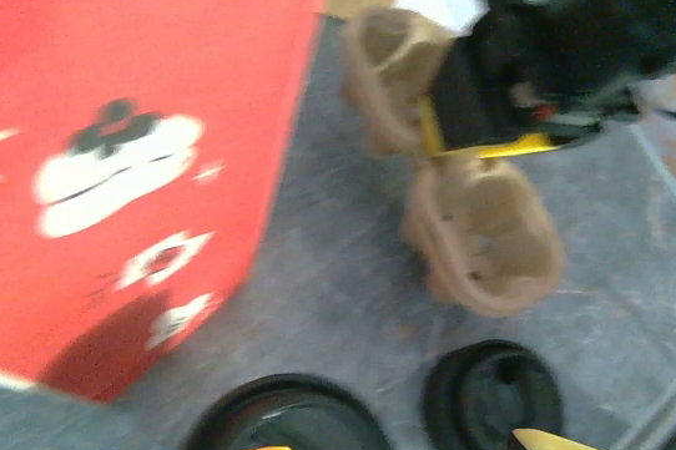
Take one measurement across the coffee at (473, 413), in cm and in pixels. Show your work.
Real span ≈ 9.2 cm
Edge pixels: (431, 445), (544, 362)
Span in pixels = √((544 − 431)² + (445 − 362)²) = 140 px
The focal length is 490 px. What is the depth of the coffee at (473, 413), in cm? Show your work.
Distance = focal length × real span ÷ span in pixels = 490 × 9.2 ÷ 140 = 32.2 cm
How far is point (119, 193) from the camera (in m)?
0.123
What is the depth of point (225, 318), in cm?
30.8
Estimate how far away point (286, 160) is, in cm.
35.7
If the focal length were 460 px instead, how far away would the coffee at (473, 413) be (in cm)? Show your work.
Distance = focal length × real span ÷ span in pixels = 460 × 9.2 ÷ 140 = 30.2 cm
